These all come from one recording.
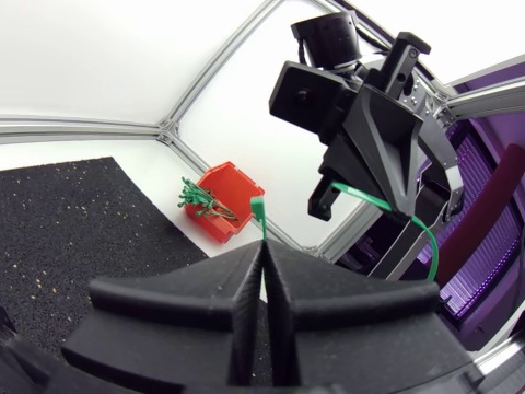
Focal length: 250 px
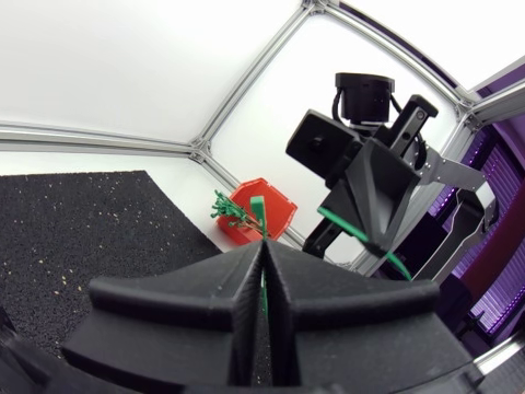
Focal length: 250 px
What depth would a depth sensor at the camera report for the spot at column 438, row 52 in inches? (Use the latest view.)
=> 20.6 inches.
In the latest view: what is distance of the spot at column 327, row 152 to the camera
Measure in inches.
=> 7.9 inches.
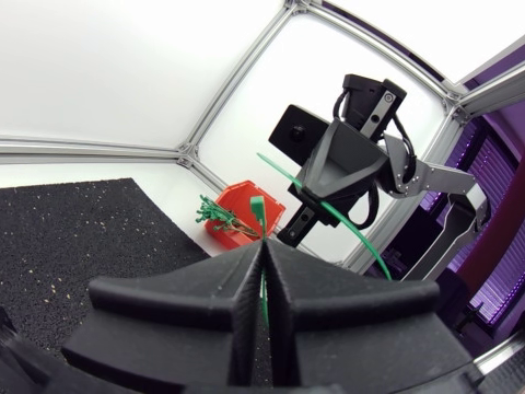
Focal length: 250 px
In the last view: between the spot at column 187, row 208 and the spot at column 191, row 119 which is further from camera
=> The spot at column 191, row 119.
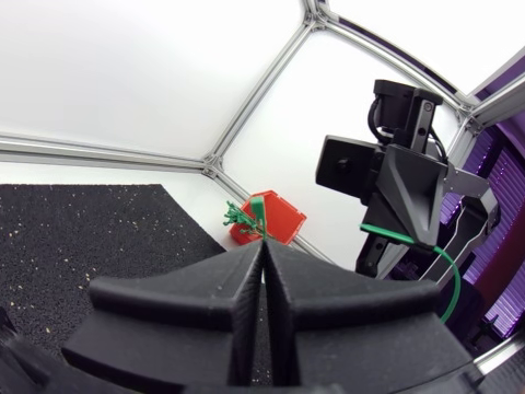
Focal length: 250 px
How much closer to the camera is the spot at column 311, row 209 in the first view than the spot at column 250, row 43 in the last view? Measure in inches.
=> 18.4 inches.
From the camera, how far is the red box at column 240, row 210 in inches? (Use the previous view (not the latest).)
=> 29.5 inches.
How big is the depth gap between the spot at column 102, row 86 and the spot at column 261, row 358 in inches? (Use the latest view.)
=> 3.3 inches.
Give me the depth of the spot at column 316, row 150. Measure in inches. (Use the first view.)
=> 31.4 inches.
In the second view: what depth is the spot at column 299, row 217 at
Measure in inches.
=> 33.4 inches.
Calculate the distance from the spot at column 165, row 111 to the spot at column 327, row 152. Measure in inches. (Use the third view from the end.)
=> 23.3 inches.
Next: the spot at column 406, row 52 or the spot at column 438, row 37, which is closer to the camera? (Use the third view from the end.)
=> The spot at column 438, row 37.
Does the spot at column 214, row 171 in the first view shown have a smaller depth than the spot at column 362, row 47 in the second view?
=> Yes.
